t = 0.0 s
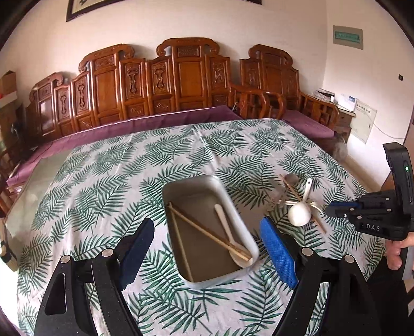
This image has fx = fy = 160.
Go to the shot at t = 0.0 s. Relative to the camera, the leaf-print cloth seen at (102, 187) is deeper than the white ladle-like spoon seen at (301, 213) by 3.5 inches.
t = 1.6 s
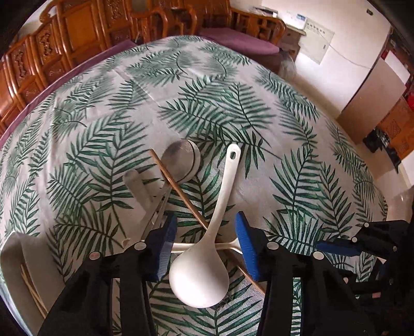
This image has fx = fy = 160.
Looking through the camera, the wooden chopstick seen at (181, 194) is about 6.2 inches away.
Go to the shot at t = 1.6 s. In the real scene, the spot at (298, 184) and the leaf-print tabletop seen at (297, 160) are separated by 1.5 inches, point to point.
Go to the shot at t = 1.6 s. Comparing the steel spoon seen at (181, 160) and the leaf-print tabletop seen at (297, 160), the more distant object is the leaf-print tabletop.
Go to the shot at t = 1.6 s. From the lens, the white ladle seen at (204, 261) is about 4.4 inches away.
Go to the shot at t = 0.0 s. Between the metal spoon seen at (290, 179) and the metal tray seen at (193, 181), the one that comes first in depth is the metal tray.
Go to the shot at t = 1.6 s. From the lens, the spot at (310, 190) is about 7.0 inches away.
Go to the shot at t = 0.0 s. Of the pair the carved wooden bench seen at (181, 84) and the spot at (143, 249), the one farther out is the carved wooden bench seen at (181, 84).
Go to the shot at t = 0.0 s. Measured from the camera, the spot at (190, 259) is 9.7 inches away.
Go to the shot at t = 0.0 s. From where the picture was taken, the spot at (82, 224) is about 11.2 inches away.
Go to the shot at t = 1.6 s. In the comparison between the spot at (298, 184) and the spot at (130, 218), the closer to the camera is the spot at (130, 218).
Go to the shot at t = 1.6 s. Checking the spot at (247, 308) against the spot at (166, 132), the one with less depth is the spot at (247, 308).
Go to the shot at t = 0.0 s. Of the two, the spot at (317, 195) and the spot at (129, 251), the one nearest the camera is the spot at (129, 251).
